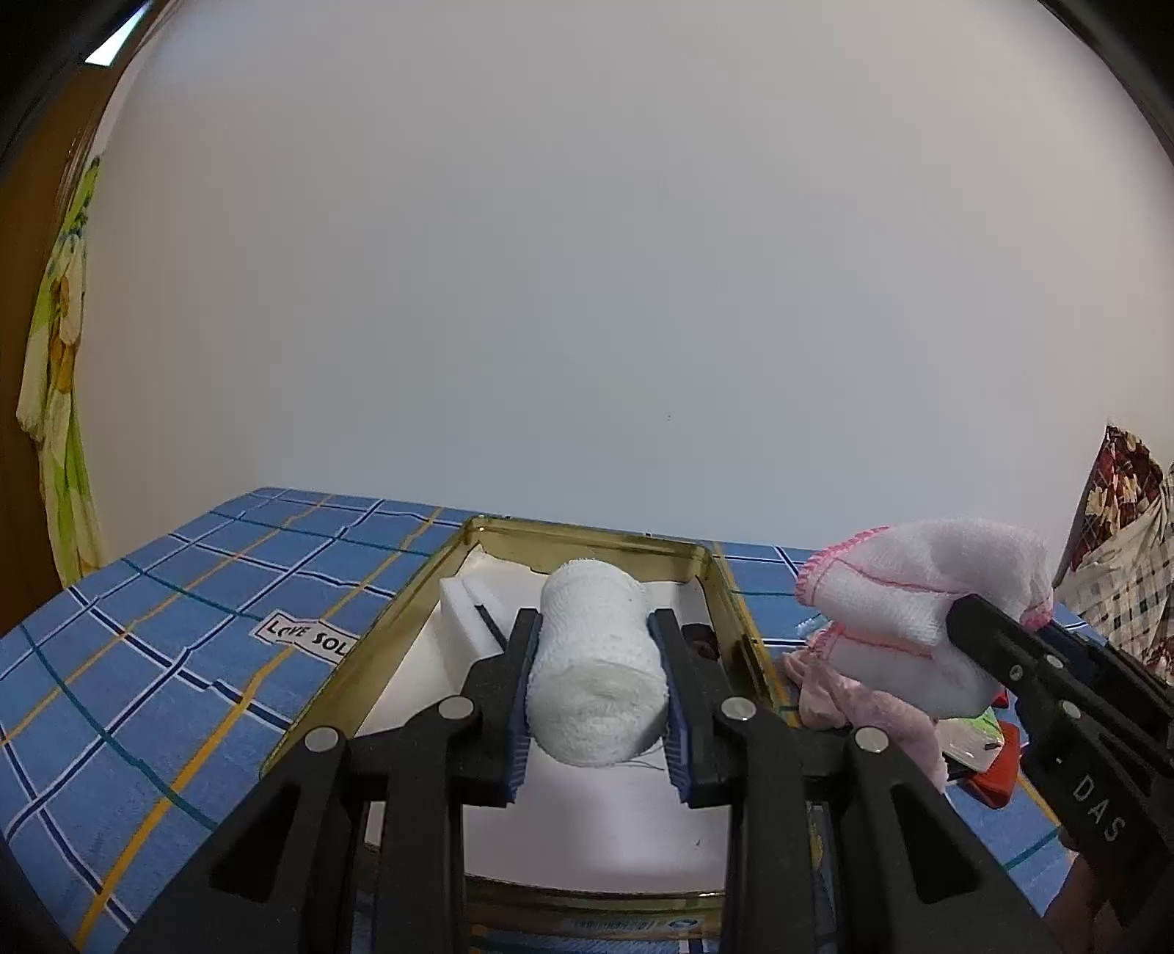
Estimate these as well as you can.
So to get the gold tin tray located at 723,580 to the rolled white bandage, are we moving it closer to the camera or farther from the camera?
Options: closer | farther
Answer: closer
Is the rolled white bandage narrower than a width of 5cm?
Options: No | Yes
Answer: Yes
